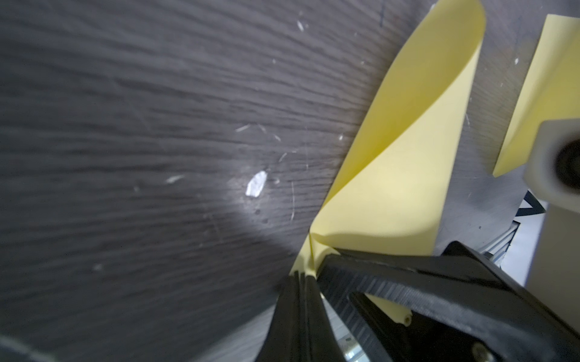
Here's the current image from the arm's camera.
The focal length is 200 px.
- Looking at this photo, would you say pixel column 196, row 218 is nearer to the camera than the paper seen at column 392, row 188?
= yes
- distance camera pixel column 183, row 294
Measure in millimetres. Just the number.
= 67
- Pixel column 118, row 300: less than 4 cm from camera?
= no
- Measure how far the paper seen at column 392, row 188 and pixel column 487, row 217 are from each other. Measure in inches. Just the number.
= 11.4
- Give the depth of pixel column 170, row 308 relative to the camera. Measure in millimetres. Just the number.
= 66
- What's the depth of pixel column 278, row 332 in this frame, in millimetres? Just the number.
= 63
